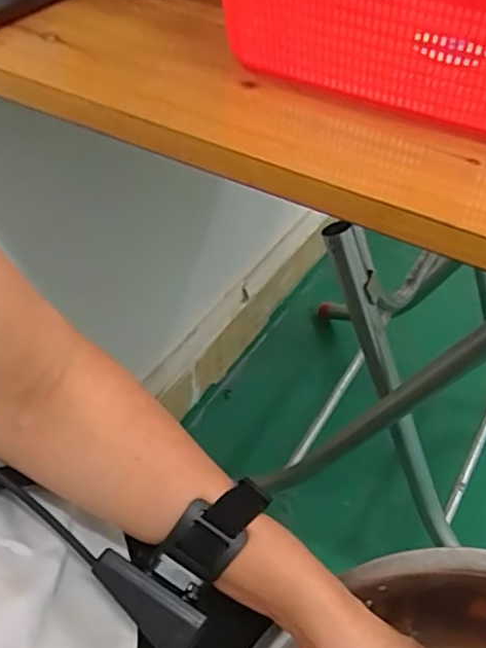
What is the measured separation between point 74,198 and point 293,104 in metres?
0.650

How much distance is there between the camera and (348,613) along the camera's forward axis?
28.7 centimetres

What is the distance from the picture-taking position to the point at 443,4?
0.343 metres

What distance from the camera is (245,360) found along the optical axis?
1245 millimetres

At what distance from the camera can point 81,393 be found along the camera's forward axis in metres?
0.324

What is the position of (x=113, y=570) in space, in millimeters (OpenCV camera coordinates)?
(-71, 138, 321)

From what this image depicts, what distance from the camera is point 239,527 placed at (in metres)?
0.309

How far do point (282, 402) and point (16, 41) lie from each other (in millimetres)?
799

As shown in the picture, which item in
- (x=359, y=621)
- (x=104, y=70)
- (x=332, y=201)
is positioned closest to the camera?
(x=359, y=621)

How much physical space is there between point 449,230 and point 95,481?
9.04 inches

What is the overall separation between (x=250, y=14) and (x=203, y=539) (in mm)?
314

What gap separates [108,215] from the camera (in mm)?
1013

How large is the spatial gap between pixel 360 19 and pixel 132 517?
30.3cm

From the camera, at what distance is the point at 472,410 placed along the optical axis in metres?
1.125

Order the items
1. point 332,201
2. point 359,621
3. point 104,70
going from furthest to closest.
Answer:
point 104,70, point 332,201, point 359,621

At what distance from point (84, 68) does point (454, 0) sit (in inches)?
9.54

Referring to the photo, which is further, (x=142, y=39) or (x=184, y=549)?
(x=142, y=39)

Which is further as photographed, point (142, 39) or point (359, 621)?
point (142, 39)

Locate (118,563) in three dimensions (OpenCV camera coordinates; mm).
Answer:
(-68, 134, 322)

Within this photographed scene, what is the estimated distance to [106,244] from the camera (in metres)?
1.030

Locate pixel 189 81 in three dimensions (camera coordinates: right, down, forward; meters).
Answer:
(-0.031, -0.149, 0.435)

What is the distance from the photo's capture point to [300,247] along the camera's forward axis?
125.2cm
